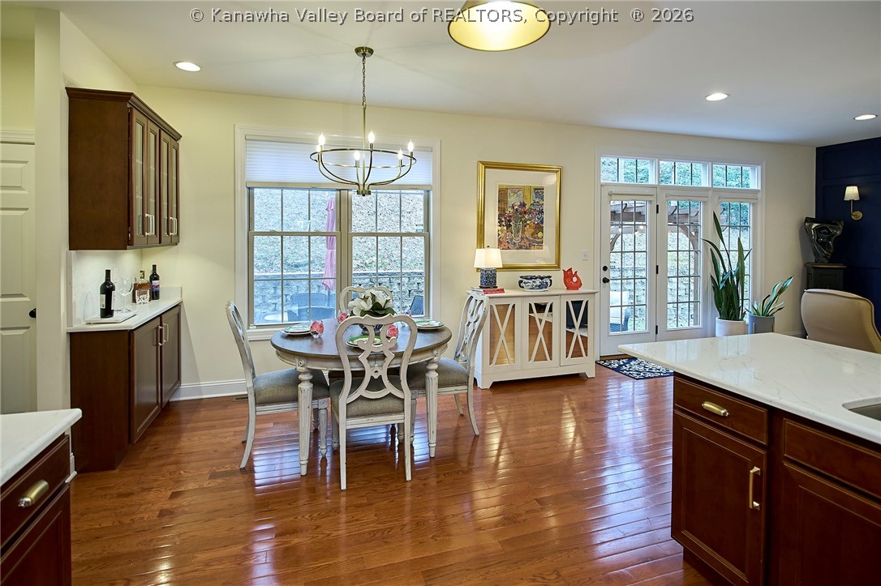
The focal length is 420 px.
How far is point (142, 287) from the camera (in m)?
3.470
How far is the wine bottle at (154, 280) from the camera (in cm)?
357.0
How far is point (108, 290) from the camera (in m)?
2.714
